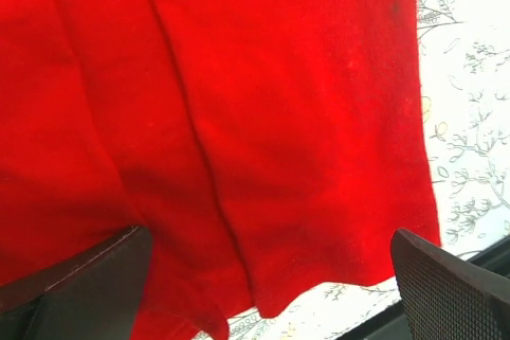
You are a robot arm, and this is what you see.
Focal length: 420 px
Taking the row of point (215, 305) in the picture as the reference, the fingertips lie above it.
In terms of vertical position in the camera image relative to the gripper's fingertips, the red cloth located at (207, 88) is further up.
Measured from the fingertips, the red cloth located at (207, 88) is 56 mm away.
